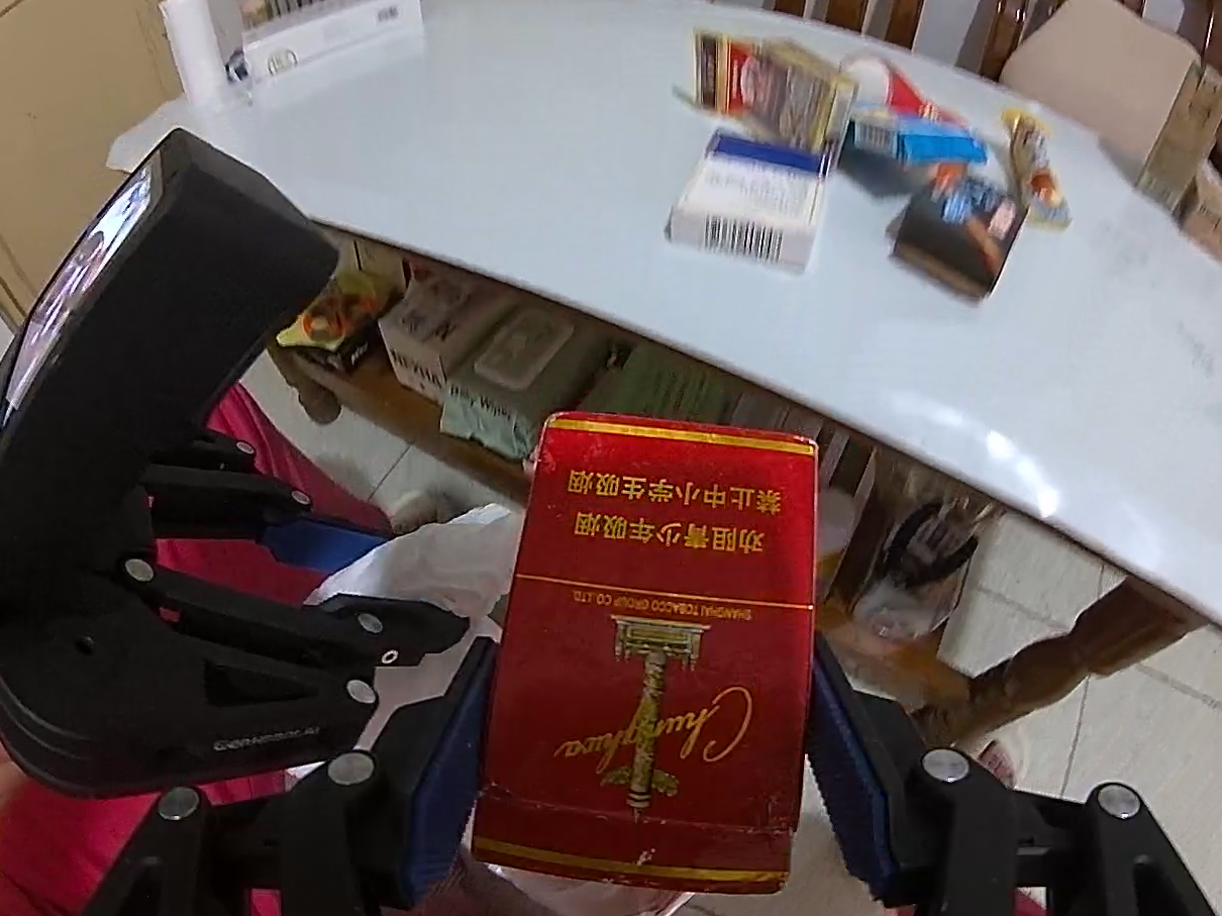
The side of the image the beige cushion seen at column 1103, row 67 must move toward to reach the red cigarette carton seen at column 642, row 755 is the left.
the depth move for the red cigarette carton seen at column 642, row 755 to reach the beige cushion seen at column 1103, row 67, relative to the camera, is farther
the on-screen vertical direction for getting the red cigarette carton seen at column 642, row 755 to the beige cushion seen at column 1103, row 67 is up
